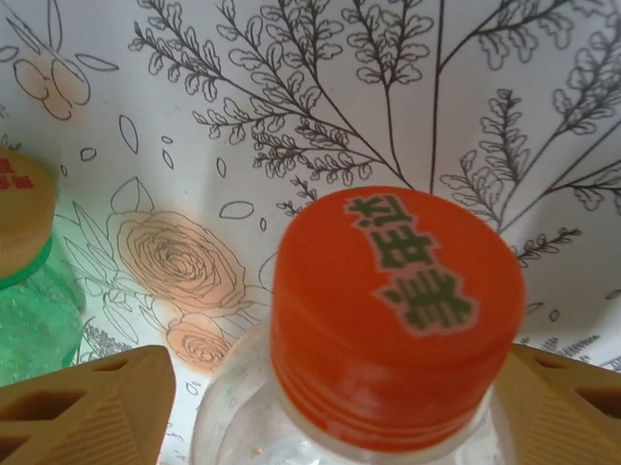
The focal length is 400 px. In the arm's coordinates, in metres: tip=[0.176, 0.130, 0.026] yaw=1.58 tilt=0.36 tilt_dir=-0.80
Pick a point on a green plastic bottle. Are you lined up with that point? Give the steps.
Green plastic bottle: pixel (42, 329)
Where the gripper would land: (346, 311)
Error right in the image ≈ -0.081 m
Error up in the image ≈ -0.008 m
Image right, in the arm's axes = (cos(yaw), sin(yaw)) = (cos(1.58), sin(1.58)) = (-0.009, 1.000)
Image up, in the arm's axes = (-sin(yaw), cos(yaw)) = (-1.000, -0.009)
Move = error right * image right + error up * image up = -0.081 * (-0.009, 1.000) + (-0.008) * (-1.000, -0.009) = (0.009, -0.081) m
Goal = tip + move = (0.176, 0.130) + (0.009, -0.081) = (0.185, 0.049) m
Distance to move = sqrt(0.009^2 + (-0.081)^2) = 0.081 m
Lined up (within 0.02 m)? 0.081 >= 0.02, so no
